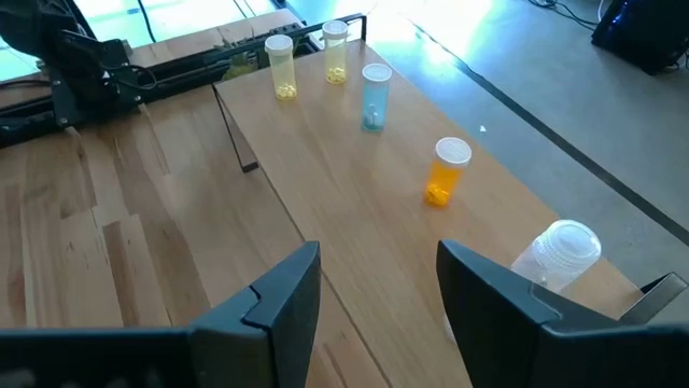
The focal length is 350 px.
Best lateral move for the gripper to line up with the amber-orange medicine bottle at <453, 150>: right.
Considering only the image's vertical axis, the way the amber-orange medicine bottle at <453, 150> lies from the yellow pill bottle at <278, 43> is down.
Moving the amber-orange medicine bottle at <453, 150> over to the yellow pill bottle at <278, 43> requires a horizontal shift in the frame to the left.
